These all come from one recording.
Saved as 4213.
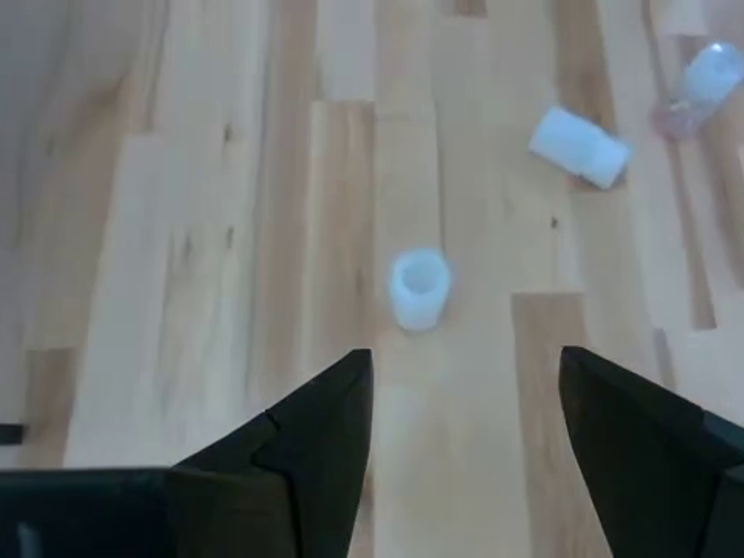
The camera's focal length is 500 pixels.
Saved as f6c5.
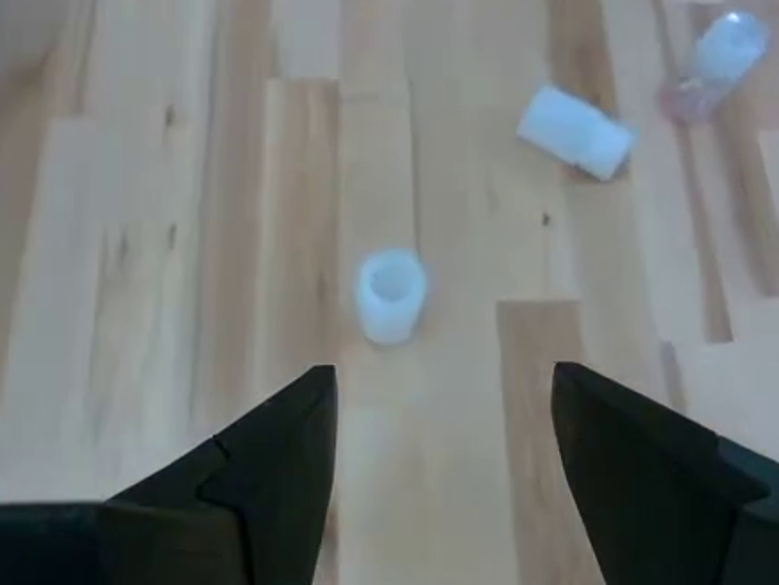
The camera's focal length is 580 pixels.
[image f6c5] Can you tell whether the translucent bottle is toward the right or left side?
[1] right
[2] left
1

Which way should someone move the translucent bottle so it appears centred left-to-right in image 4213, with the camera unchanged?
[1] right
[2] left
2

